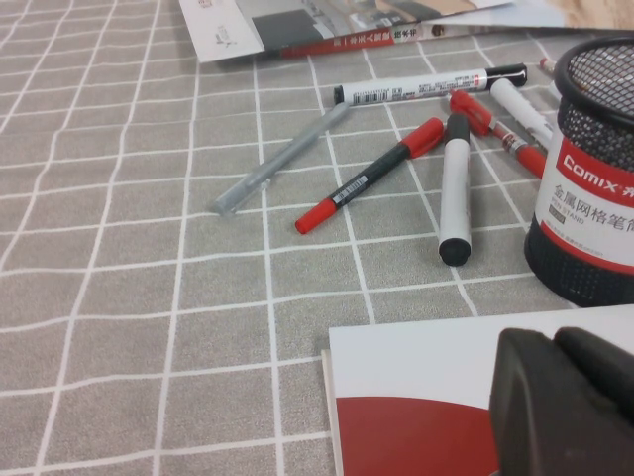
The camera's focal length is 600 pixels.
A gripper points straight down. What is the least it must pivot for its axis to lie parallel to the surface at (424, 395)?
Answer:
89 degrees.
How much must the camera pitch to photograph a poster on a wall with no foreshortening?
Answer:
40 degrees.
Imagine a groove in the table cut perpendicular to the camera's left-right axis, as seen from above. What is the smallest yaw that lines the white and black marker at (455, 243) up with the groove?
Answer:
12 degrees.
